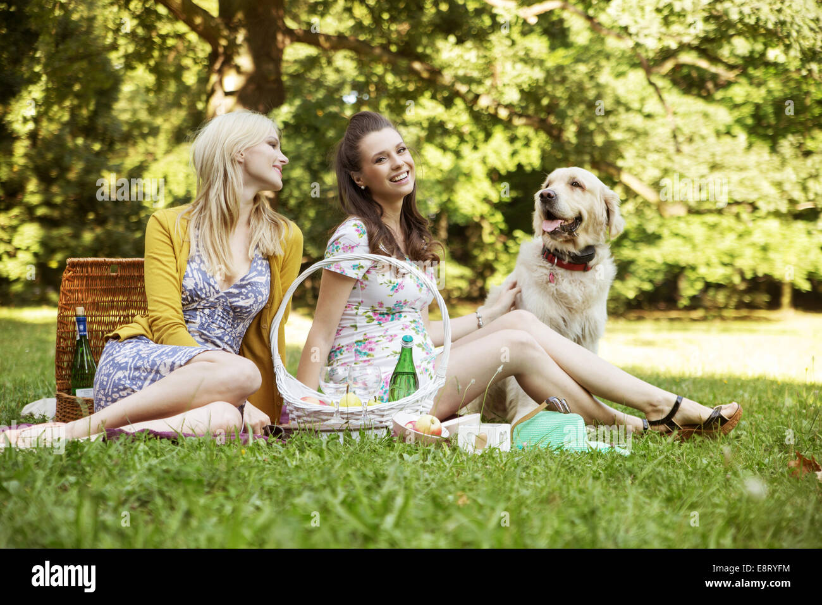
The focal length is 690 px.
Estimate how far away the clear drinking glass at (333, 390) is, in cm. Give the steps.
Edges: (338, 365), (335, 420)
Actual size ≈ 23.6 cm
Size in pixels = sqrt((338 - 335)^2 + (420 - 365)^2) = 55 px
Depth = focal length * actual size / size in pixels = 690 * 23.6 / 55 = 296.1 cm
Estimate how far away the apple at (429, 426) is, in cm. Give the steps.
Edges: (413, 427), (441, 427)
Actual size ≈ 10.4 cm
Size in pixels = 441 - 413 = 28 px
Depth = focal length * actual size / size in pixels = 690 * 10.4 / 28 = 256.3 cm
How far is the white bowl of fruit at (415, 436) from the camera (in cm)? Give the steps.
Edges: (392, 427), (449, 433)
Actual size ≈ 21.3 cm
Size in pixels = sqrt((449 - 392)^2 + (433 - 427)^2) = 57 px
Depth = focal length * actual size / size in pixels = 690 * 21.3 / 57 = 257.8 cm
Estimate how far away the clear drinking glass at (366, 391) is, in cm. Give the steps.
Edges: (359, 364), (364, 425)
Actual size ≈ 26.0 cm
Size in pixels = sqrt((364 - 359)^2 + (425 - 364)^2) = 61 px
Depth = focal length * actual size / size in pixels = 690 * 26.0 / 61 = 294.1 cm
